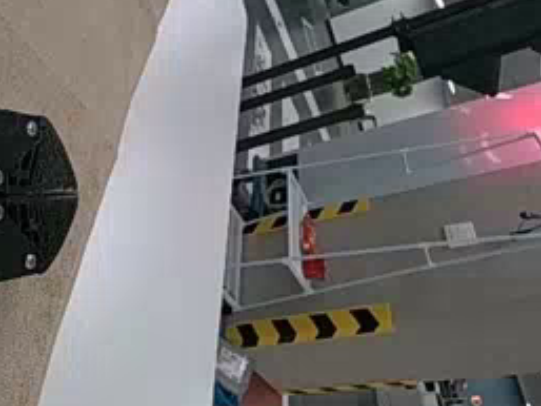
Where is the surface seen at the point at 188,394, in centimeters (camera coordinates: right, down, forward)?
(-6.8, 15.6, 37.1)

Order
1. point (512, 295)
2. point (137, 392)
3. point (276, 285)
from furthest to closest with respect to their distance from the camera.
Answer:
point (276, 285)
point (512, 295)
point (137, 392)

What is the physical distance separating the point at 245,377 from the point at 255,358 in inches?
14.64

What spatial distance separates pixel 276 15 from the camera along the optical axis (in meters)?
5.401

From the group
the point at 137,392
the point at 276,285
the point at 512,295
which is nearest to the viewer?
the point at 137,392

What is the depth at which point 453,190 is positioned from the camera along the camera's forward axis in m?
2.319

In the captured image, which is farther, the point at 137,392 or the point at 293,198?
the point at 293,198

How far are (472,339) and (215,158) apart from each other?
2003 mm

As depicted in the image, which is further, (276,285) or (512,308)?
(276,285)

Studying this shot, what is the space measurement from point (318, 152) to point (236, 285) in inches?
38.94

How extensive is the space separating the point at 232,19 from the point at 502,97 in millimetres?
2309

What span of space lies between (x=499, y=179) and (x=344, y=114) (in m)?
0.800

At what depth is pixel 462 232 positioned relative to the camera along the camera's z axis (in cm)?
215.0

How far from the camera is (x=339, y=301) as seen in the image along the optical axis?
215.4 cm

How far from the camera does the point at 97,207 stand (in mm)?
318

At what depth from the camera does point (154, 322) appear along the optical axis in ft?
1.151

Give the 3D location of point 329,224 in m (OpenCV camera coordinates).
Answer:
(0.304, 0.110, 2.472)

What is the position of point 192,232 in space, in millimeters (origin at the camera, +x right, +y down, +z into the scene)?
(-78, 29, 445)

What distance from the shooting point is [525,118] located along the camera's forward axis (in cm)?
246.0

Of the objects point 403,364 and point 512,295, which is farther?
point 403,364

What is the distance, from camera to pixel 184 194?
446 mm

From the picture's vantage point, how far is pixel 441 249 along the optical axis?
84.55 inches

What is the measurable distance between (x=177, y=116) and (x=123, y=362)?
0.262m
